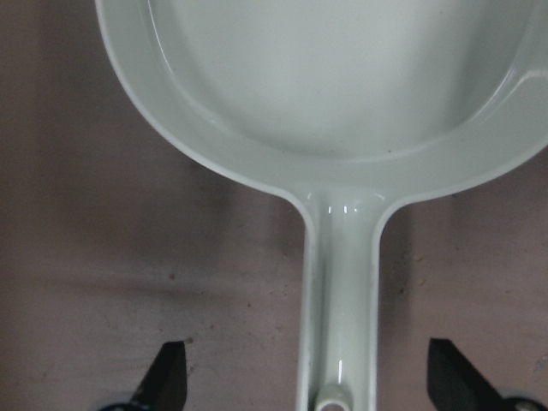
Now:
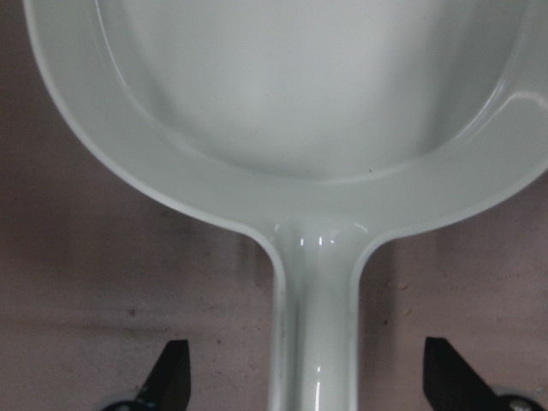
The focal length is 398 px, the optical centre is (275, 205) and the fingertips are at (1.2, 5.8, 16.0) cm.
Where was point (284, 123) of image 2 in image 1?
[312, 107]
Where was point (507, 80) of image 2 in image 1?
[517, 67]
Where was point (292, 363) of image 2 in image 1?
[319, 327]
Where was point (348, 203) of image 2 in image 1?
[370, 177]
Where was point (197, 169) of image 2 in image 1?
[233, 148]
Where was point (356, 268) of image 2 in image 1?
[376, 233]
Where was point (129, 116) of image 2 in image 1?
[175, 100]
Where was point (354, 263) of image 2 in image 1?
[374, 228]
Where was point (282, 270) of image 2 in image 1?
[314, 233]
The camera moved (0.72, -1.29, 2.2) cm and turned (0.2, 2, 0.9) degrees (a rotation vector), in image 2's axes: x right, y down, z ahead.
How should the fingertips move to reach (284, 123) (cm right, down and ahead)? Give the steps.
In image 1: (312, 107)
Lens distortion: small
Without the rotation = (312, 107) rotated by (-0.2, -2, -0.9) degrees = (296, 108)
Parallax in y = 108 - 123 = -15 px
Pixels from centre = 108 - 205 = -97 px
Depth = (focal length * move down - pixels from centre * move ahead) / parallax = (398 * (-1.29) - (-97) * 2.2) / (-15) = (-513.42 - (-213.4)) / (-15) = -300.02 / (-15) = 20.0 cm
Right of the camera = (x - centre x) * depth / focal length = (284 - 275) * 20.0 / 398 = 0.5 cm
Down from the camera = (y - centre y) * depth / focal length = (123 - 205) * 20.0 / 398 = -4.1 cm
Offset = (right, down, depth) - fingertips = (0.5, -4.1, 20.0) - (1.2, 5.8, 16.0) = (-0.7, -9.9, 4.0) cm
If I closed now, would that point be between the fingertips? no
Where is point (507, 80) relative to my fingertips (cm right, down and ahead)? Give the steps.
In image 1: (517, 67)
Lens distortion: small, but the shift is too small to rely on once the turn is undone
Estimated depth ≈ 18.1 cm
Right of the camera = (x - centre x) * depth / focal length = (507 - 275) * 18.1 / 398 = 10.6 cm
Down from the camera = (y - centre y) * depth / focal length = (80 - 205) * 18.1 / 398 = -5.7 cm
Offset = (right, down, depth) - fingertips = (10.6, -5.7, 18.1) - (1.2, 5.8, 16.0) = (9.4, -11.5, 2.1) cm
If I closed now, would that point be between the fingertips? no
